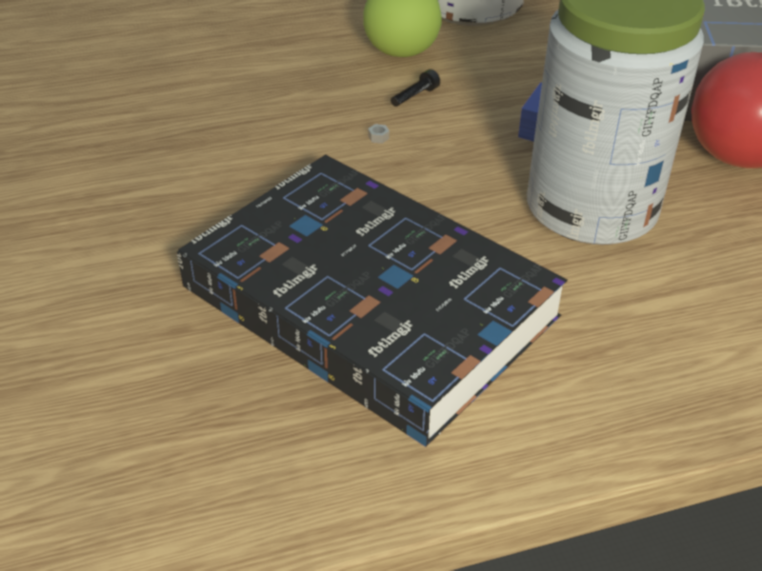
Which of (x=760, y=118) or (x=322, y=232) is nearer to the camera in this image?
(x=322, y=232)

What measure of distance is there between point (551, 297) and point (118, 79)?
1.270 feet

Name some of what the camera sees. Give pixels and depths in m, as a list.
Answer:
- book (374, 293): 0.534 m
- bolt (424, 84): 0.725 m

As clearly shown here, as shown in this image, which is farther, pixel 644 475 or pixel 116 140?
pixel 116 140

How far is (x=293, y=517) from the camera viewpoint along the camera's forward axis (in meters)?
0.463

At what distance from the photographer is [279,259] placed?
1.818ft

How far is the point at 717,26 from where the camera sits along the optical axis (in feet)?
2.254

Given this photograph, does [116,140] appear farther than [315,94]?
No

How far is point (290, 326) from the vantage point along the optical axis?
52.0 centimetres

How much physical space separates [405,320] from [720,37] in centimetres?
32.6

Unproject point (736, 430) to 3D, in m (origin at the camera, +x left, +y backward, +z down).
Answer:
(-0.179, -0.503, 0.073)

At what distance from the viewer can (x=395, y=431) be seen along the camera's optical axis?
50.1cm

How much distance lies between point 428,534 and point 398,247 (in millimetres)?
172

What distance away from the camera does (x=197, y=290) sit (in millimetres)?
568

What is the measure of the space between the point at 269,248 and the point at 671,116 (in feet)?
0.771

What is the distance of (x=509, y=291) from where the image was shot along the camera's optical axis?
536mm

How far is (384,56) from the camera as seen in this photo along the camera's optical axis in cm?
77.3

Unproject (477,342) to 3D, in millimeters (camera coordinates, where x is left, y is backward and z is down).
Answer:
(-49, -508, 29)
